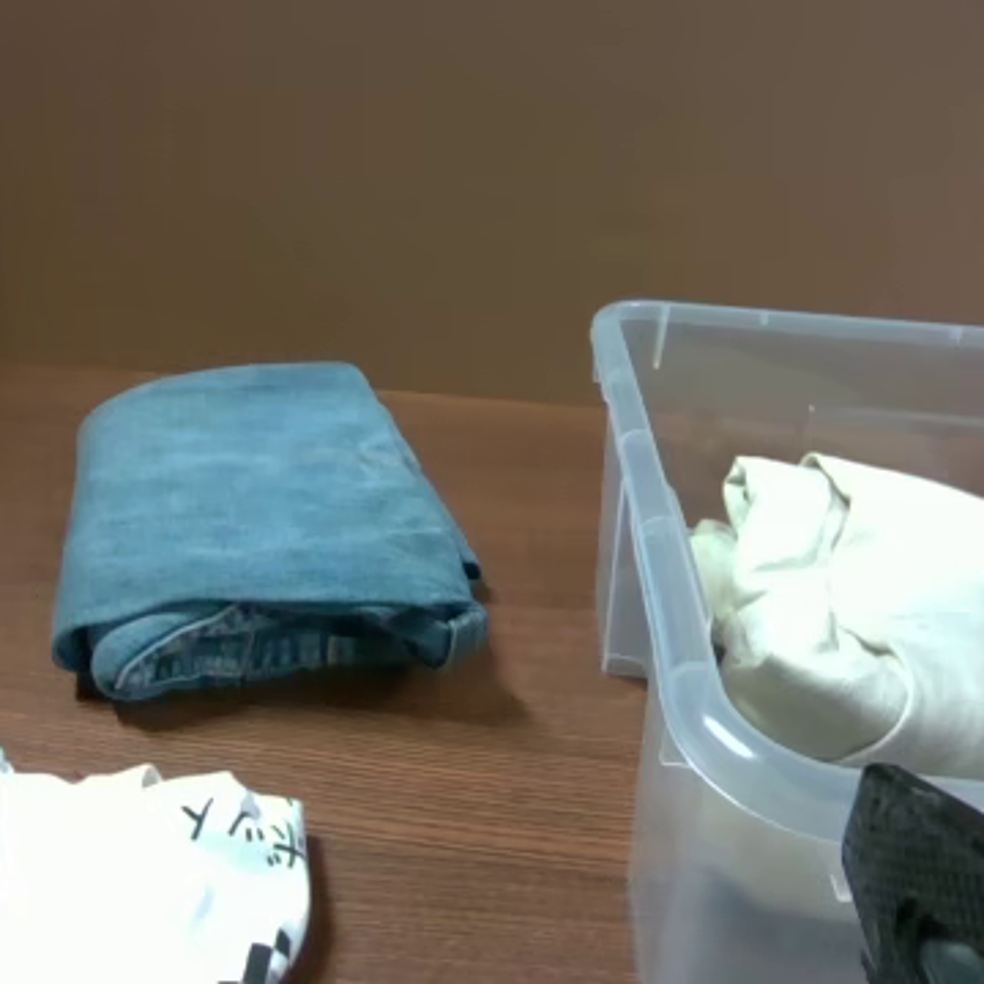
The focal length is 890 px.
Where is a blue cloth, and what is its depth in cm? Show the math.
Pixel: (269, 556)
Edges: (66, 546), (441, 505)
Size in the image = √((441 − 66)² + (546 − 505)²) = 377 px
Actual size ≈ 16.3 cm
Distance from the camera = focal length × actual size ÷ size in the image = 890 × 16.3 ÷ 377 = 38.5 cm
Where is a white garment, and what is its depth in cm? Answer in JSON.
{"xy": [146, 886], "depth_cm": 24.3}
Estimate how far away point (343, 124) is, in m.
0.541
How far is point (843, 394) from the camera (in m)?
0.381
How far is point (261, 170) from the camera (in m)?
0.560
